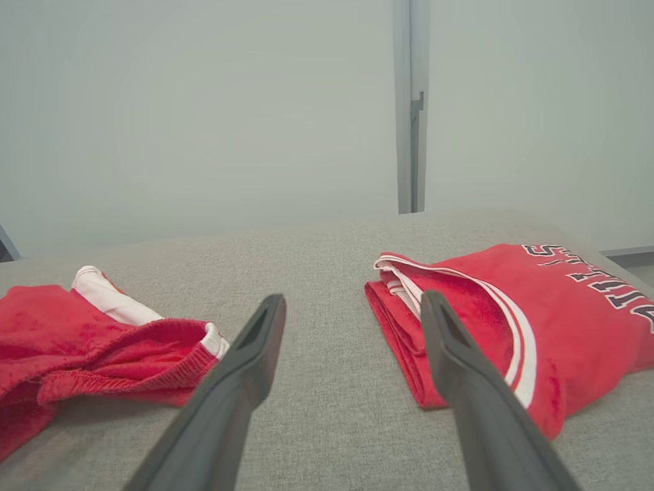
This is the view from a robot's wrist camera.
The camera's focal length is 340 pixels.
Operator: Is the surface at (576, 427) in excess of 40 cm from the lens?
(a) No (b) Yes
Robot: a
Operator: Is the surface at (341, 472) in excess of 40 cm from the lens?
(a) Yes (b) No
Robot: b
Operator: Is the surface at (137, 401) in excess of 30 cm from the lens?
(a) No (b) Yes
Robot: a
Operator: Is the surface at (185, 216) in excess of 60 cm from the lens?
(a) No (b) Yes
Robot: b
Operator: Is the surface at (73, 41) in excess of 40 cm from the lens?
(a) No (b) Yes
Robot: b
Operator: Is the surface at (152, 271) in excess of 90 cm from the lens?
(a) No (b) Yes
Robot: a
